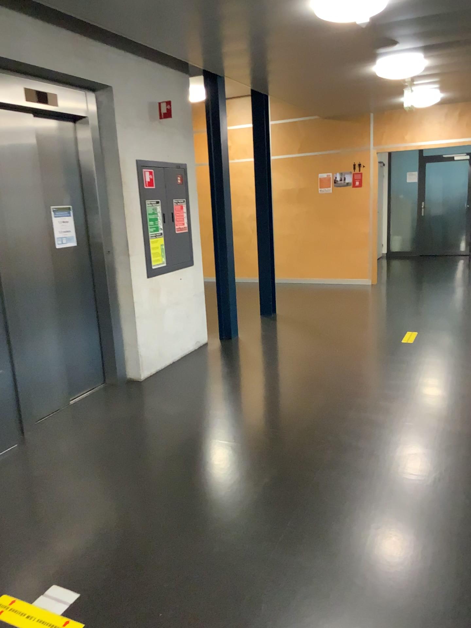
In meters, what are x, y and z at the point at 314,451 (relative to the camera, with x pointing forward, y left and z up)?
(2.98, -0.46, -0.83)

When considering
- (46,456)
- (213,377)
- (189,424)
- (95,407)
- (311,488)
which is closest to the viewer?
(311,488)

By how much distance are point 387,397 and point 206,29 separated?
2.81 metres

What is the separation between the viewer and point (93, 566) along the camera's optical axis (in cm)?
213

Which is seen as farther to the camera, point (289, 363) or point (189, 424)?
point (289, 363)

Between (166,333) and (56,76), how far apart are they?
89.6 inches

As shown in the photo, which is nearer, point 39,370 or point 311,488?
point 311,488

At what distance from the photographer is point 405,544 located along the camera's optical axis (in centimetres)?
215

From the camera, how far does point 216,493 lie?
8.57 ft

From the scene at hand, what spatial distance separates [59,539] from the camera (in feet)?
7.58

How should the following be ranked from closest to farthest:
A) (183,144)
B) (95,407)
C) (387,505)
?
(387,505) < (95,407) < (183,144)

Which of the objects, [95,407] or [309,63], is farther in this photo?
[309,63]

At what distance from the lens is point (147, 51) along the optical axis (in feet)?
13.5

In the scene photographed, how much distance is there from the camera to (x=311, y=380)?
13.5ft

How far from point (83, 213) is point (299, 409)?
7.21 feet

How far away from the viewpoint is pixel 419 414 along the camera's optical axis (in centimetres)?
339

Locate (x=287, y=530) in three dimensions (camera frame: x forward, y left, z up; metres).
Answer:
(2.29, -0.23, -0.98)

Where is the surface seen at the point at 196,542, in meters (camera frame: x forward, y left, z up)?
(2.25, 0.16, -1.01)

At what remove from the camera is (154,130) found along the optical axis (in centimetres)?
446

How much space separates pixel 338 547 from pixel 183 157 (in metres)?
3.79

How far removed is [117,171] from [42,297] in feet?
3.79

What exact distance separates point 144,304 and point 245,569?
8.93 ft

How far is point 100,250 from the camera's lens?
4.15m
